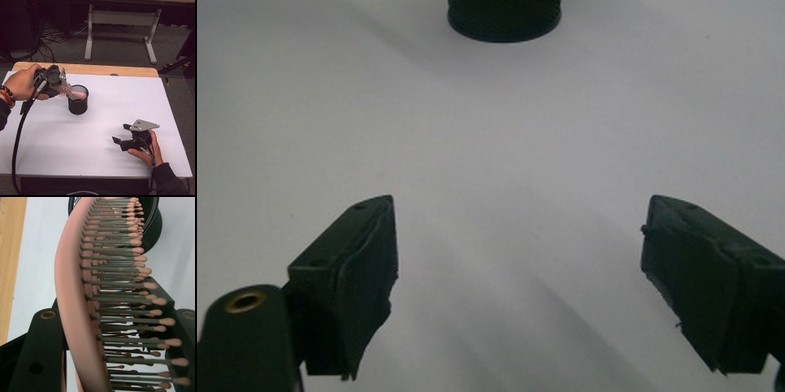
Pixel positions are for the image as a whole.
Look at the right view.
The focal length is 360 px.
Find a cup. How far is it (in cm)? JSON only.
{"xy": [501, 15], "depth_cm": 22.5}
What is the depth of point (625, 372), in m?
0.111
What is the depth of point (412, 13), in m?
0.265
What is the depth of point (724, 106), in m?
0.191
